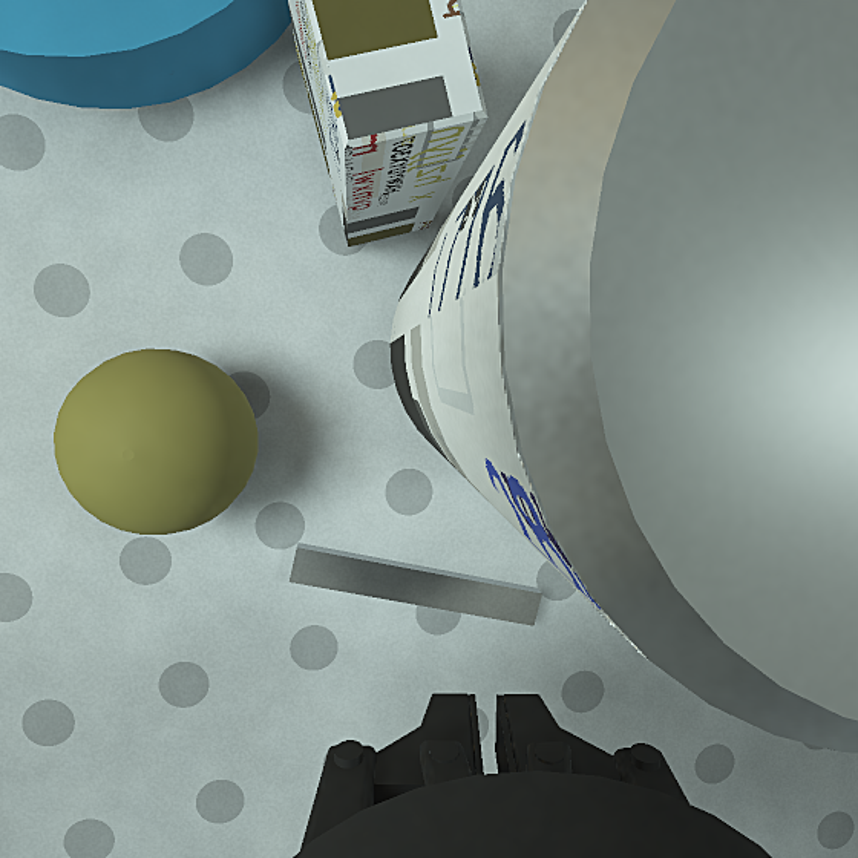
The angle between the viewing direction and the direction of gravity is 9 deg.
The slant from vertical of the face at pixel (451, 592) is 90 deg.
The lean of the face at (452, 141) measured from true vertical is 0 deg.
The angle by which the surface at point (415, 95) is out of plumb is 90 deg.
